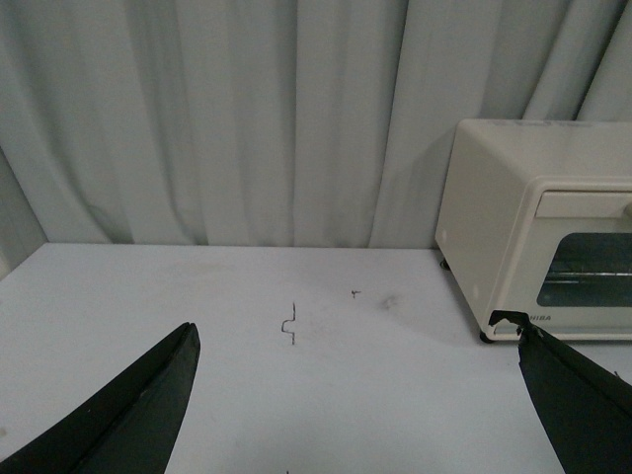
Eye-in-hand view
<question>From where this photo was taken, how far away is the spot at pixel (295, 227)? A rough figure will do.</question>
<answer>approx. 582 millimetres</answer>
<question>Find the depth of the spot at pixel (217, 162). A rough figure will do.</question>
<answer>approx. 519 millimetres</answer>
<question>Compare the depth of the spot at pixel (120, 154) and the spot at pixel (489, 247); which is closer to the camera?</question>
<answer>the spot at pixel (489, 247)</answer>
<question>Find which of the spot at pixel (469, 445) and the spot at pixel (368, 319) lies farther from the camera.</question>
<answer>the spot at pixel (368, 319)</answer>
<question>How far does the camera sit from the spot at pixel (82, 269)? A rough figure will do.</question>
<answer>approx. 542 millimetres</answer>
